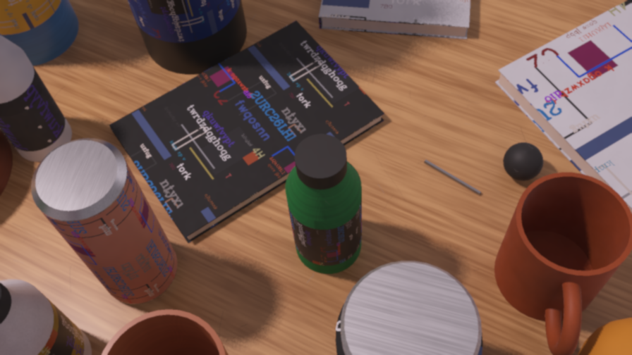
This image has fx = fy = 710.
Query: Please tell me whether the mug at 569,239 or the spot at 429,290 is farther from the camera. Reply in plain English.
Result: The farther one is the mug at 569,239.
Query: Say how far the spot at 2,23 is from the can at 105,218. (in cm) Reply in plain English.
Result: It's about 26.2 cm.
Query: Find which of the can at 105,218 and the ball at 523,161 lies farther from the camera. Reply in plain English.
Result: The ball is further.
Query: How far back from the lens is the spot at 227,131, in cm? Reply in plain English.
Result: That's 54.7 cm.
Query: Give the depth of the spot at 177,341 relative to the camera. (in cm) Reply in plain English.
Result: Somewhere near 44.1 cm.
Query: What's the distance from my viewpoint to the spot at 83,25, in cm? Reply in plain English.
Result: Roughly 62.6 cm from the viewpoint.
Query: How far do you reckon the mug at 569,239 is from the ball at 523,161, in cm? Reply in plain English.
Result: Roughly 6.3 cm.
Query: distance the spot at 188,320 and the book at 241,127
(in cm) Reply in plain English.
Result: They're about 19.1 cm apart.
